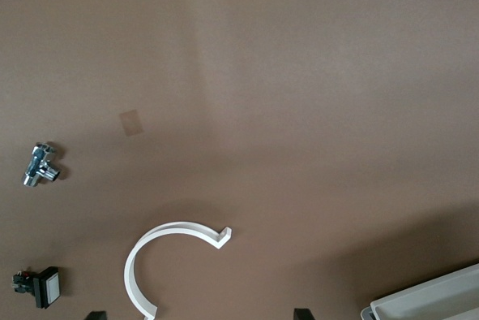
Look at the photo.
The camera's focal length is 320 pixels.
- Can the camera see the black switch right now? Write 1 for yes and 0 for no.
- 1
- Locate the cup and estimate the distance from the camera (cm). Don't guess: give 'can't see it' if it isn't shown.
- can't see it
- Find the small metal fitting and give the pixel. Don't guess: give 'can't see it' if it isn't shown.
- (40, 163)
